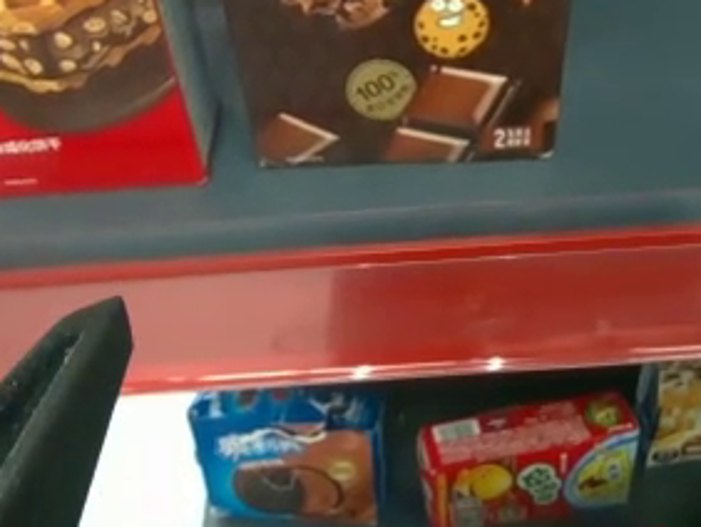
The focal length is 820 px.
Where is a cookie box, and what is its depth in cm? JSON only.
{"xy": [533, 461], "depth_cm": 53.3}
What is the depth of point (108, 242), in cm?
22.5
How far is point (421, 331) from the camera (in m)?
0.230
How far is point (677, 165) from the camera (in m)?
0.230
